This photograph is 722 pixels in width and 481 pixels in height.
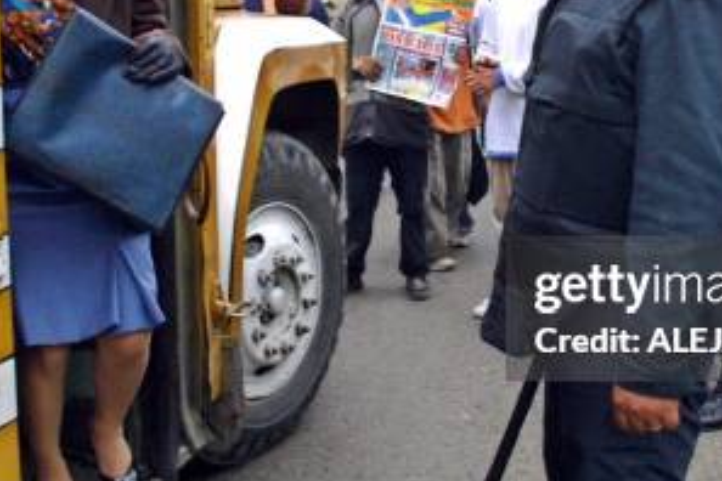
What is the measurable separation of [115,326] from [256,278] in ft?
3.44

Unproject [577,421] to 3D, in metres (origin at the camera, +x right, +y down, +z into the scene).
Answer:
(0.41, 0.34, 2.21)

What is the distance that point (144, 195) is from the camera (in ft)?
7.55

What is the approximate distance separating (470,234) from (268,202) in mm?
4038

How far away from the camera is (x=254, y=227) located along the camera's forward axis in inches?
139

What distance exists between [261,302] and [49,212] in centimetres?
131

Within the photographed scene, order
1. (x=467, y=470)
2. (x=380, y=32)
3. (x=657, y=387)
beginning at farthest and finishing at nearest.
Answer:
1. (x=380, y=32)
2. (x=467, y=470)
3. (x=657, y=387)

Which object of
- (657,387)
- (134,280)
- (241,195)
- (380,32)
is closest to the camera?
(657,387)

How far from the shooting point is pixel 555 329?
2.32 metres

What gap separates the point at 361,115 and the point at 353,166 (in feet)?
0.92

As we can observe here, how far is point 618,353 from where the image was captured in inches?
80.8

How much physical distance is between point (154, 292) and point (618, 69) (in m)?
1.19

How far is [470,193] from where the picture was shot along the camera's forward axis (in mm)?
7627

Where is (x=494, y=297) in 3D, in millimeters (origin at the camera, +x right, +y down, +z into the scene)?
(284, 120, 2446)

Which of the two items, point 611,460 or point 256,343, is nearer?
point 611,460

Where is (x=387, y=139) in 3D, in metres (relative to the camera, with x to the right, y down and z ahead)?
(0.13, -0.50, 5.70)

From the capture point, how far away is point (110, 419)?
2.72 meters

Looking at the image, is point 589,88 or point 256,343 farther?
point 256,343

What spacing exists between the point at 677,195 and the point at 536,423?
8.19 feet

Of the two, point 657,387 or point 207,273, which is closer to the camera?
point 657,387

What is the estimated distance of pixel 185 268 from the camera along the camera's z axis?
289 centimetres

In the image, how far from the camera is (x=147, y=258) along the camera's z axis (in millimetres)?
2623

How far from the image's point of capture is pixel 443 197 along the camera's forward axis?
21.4ft
